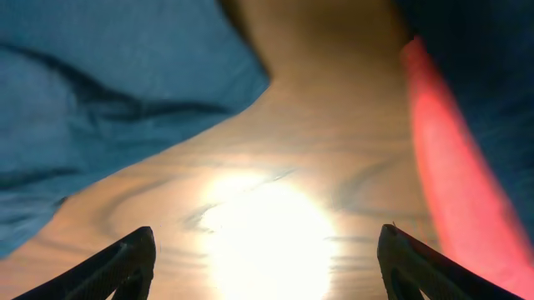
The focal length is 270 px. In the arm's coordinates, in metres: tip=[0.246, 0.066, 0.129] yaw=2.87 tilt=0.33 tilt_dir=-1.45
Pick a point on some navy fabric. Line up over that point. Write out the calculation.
Navy fabric: pixel (476, 32)
Where the gripper would land: (286, 169)
Offset right in the picture ≈ 0.136 m
Offset up in the picture ≈ 0.107 m
Picture right, in the arm's axes = (cos(yaw), sin(yaw)) = (cos(2.87), sin(2.87)) = (-0.963, 0.268)
Picture up, in the arm's axes = (-sin(yaw), cos(yaw)) = (-0.268, -0.963)
Move = offset right × picture right + offset up × picture up = 0.136 × (-0.963, 0.268) + 0.107 × (-0.268, -0.963) = (-0.160, -0.067) m
Goal = tip + move = (0.246, 0.066) + (-0.160, -0.067) = (0.086, -0.001) m
Length of the move = √((-0.160)² + (-0.067)²) = 0.173 m
Lined up already (within 0.02 m)? 0.173 ≥ 0.02, so no
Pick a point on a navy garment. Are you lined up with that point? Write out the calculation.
Navy garment: pixel (128, 72)
Where the gripper would land: (286, 169)
Offset right in the picture ≈ -0.143 m
Offset up in the picture ≈ 0.085 m
Picture right, in the arm's axes = (cos(yaw), sin(yaw)) = (cos(2.87), sin(2.87)) = (-0.963, 0.268)
Picture up, in the arm's axes = (-sin(yaw), cos(yaw)) = (-0.268, -0.963)
Move = offset right × picture right + offset up × picture up = -0.143 × (-0.963, 0.268) + 0.085 × (-0.268, -0.963) = (0.115, -0.120) m
Goal = tip + move = (0.246, 0.066) + (0.115, -0.120) = (0.361, -0.054) m
Length of the move = √(0.115² + (-0.120)²) = 0.166 m
Lined up (within 0.02 m)? 0.166 ≥ 0.02, so no
